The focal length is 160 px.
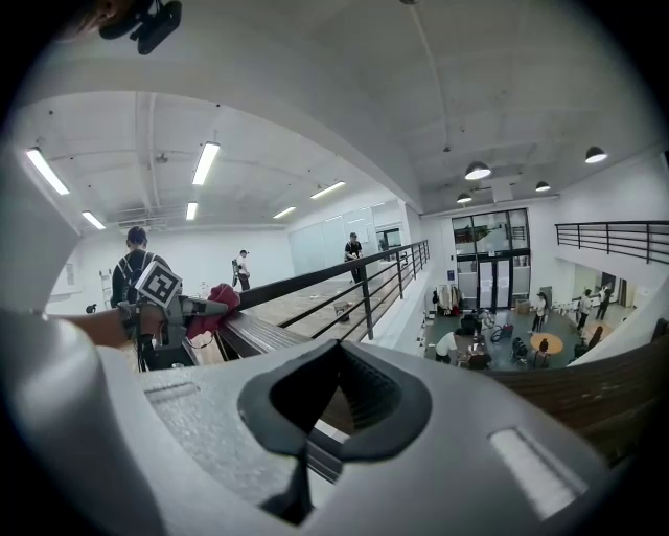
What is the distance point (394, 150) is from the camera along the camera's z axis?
2741 millimetres

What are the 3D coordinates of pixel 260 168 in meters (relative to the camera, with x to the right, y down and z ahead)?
(-2.072, -2.439, 3.466)

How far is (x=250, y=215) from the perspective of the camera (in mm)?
5611

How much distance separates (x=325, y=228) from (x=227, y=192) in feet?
11.705

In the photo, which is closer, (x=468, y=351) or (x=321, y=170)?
(x=468, y=351)

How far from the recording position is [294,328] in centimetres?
234.9

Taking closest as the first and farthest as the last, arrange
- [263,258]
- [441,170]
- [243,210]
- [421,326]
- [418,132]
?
[418,132], [421,326], [441,170], [243,210], [263,258]

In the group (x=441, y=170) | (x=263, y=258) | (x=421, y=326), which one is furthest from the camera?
(x=263, y=258)

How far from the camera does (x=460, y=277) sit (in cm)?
601.3

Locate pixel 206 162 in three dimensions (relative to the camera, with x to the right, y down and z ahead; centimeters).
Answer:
(-195.6, -144.7, 164.7)

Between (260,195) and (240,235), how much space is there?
175.8 centimetres

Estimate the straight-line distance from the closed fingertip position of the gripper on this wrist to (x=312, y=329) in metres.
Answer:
2.376

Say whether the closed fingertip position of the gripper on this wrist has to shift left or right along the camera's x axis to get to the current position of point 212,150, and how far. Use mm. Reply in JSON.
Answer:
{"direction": "left", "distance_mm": 1683}

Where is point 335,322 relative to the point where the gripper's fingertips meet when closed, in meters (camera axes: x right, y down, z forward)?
(-0.036, 0.400, 1.021)

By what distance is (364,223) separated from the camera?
191.24 inches

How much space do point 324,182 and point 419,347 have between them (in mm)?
5671

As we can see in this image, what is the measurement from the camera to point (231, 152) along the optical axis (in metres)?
2.540

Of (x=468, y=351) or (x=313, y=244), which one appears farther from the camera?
(x=313, y=244)

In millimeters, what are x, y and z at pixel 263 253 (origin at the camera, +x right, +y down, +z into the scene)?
(-3229, -350, 6212)

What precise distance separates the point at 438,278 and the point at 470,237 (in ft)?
7.608

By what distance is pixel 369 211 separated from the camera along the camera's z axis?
4.720 m

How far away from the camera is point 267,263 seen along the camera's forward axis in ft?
20.680

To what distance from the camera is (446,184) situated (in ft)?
17.402

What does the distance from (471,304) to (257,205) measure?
33.788 ft

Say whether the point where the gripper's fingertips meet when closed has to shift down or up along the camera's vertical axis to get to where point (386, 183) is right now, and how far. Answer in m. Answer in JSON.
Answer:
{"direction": "up", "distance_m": 1.397}

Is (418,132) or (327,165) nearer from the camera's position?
(418,132)

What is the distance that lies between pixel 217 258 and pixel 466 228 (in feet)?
32.610
